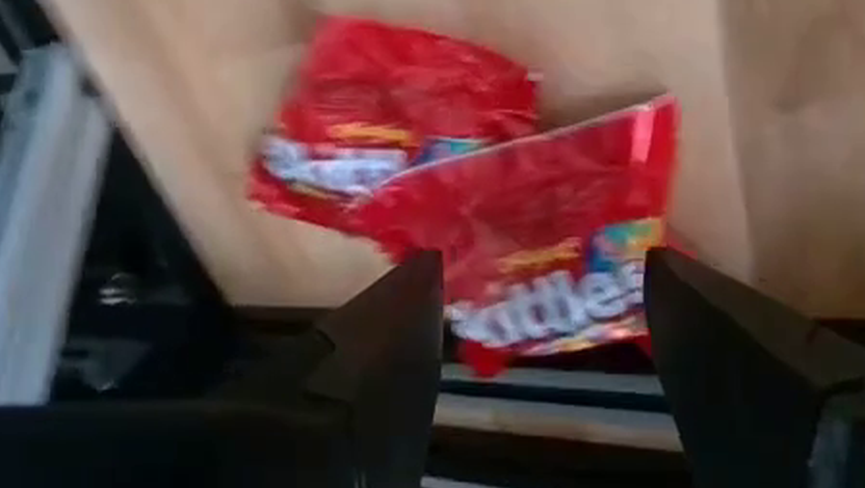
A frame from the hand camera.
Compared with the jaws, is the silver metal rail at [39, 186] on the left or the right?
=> left
